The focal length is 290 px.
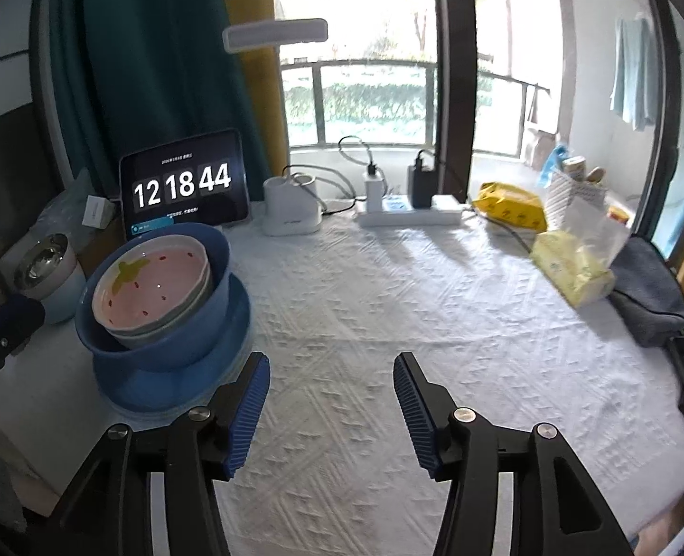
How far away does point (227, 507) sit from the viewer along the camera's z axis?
0.157 metres

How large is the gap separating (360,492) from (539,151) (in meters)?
2.359

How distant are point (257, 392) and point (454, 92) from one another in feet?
2.068

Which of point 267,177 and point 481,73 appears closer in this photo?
point 267,177

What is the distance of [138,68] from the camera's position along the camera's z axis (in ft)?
1.097

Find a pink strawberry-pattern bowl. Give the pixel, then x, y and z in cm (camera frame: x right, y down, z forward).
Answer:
[150,279], at (-19.3, 0.1, 25.0)

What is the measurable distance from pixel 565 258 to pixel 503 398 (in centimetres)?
23.0

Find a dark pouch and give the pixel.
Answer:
[649, 298]

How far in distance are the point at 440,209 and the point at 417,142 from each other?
164.5cm

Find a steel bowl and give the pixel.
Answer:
(46, 260)

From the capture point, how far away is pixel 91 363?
0.817 ft

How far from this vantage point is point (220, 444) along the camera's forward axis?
67mm

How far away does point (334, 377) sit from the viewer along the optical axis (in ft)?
0.851

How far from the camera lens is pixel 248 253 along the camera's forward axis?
428 millimetres

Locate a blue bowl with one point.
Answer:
(169, 346)

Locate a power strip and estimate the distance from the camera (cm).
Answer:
(407, 215), 47.4 cm

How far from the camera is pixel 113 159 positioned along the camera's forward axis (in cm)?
46.1

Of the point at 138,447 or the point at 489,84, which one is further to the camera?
the point at 489,84

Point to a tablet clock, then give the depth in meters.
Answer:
[183,184], 0.450 meters

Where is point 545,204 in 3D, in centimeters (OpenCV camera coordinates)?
(42.1, -15.2, 48.2)

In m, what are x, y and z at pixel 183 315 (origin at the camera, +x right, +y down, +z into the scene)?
(-0.119, 0.028, 0.196)

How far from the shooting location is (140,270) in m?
0.251

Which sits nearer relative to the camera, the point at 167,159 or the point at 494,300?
the point at 494,300
